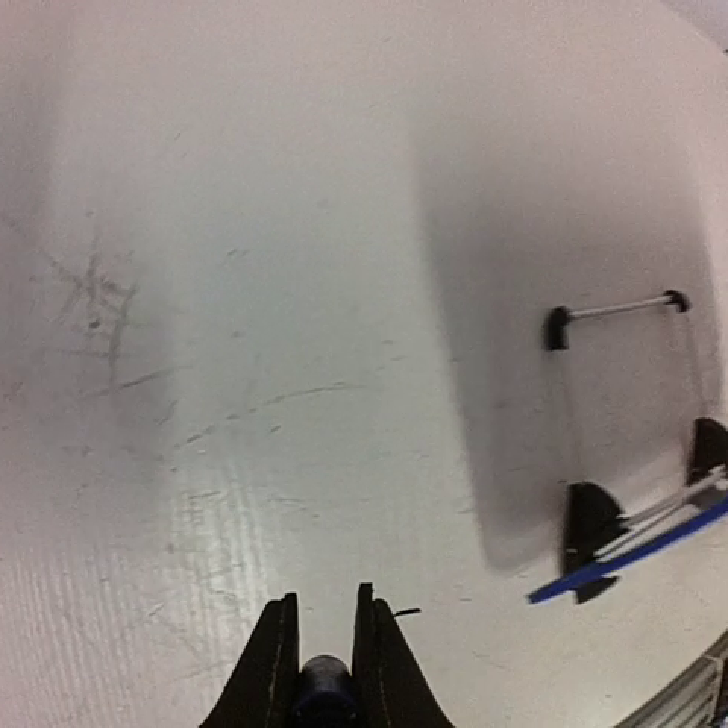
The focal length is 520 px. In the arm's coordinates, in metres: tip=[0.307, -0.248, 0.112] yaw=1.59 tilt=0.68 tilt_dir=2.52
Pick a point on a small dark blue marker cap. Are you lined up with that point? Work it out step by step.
Small dark blue marker cap: pixel (322, 690)
Going straight down, the gripper lands at: (332, 616)
Offset right in the picture ≈ -0.014 m
Offset up in the picture ≈ 0.000 m
Picture right, in the arm's axes = (cos(yaw), sin(yaw)) = (cos(1.59), sin(1.59)) = (-0.019, 1.000)
Picture up, in the arm's axes = (-sin(yaw), cos(yaw)) = (-1.000, -0.019)
Move = offset right × picture right + offset up × picture up = -0.014 × (-0.019, 1.000) + 0.000 × (-1.000, -0.019) = (0.000, -0.014) m
Goal = tip + move = (0.307, -0.248) + (0.000, -0.014) = (0.307, -0.262) m
Length of the move = √(0.000² + (-0.014)²) = 0.014 m
Lined up (within 0.02 m)? 0.014 < 0.02, so yes
